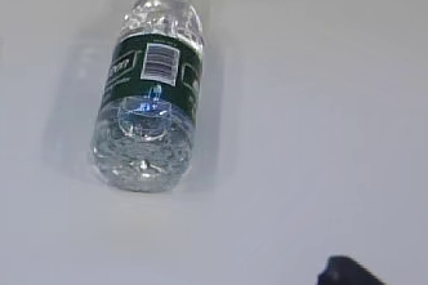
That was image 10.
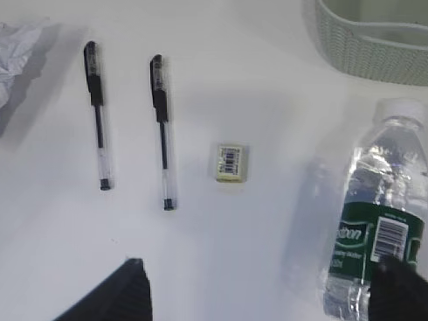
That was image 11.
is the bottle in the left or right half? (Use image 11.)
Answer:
right
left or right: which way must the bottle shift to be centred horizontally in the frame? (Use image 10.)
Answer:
right
